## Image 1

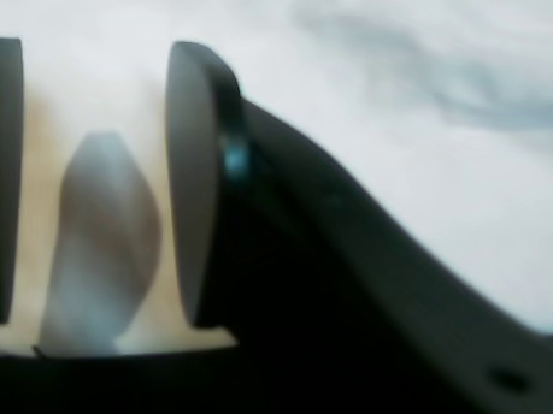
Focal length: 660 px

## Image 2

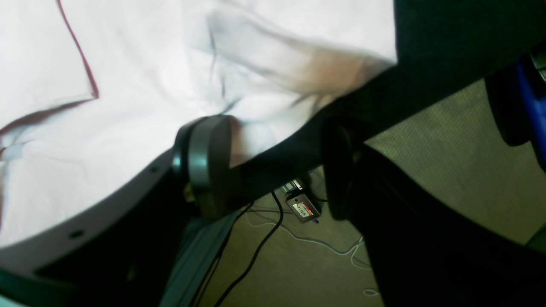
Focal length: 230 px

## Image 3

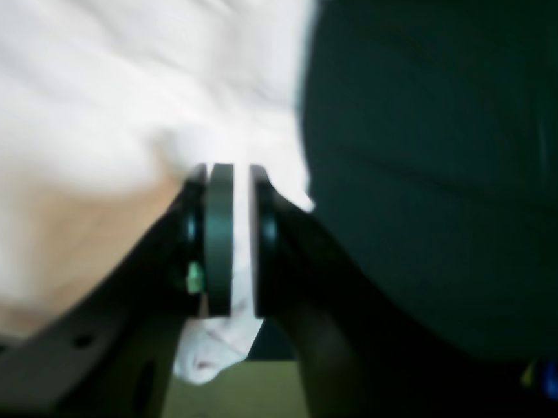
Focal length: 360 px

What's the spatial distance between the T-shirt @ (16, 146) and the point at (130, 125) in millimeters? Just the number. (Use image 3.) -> 58
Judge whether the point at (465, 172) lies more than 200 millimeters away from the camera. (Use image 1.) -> no
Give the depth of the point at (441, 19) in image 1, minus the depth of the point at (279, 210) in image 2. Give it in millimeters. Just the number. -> -918
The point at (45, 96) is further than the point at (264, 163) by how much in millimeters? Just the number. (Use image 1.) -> 69
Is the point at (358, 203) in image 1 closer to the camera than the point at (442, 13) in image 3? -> yes
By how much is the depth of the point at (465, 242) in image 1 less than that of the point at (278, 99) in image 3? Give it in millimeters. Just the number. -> 42
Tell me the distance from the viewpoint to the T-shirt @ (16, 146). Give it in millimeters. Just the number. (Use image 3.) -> 166
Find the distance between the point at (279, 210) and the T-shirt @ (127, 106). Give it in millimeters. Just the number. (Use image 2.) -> 997
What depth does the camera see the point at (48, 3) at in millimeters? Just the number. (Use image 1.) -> 159
